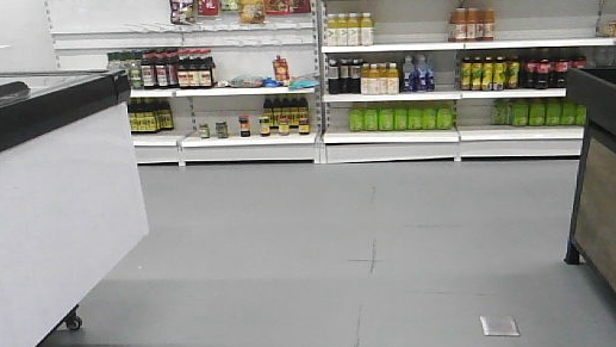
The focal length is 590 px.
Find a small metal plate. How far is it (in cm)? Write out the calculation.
Pixel: (493, 324)
Edge pixels: (481, 326), (516, 326)
Size in the image = 516 − 481 = 35 px
Real size ≈ 11.3 cm
Distance = focal length × real size / size in the image = 590 × 11.3 / 35 = 190.5 cm
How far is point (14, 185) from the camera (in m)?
1.247
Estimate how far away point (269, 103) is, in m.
4.064
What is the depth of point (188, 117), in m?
4.200
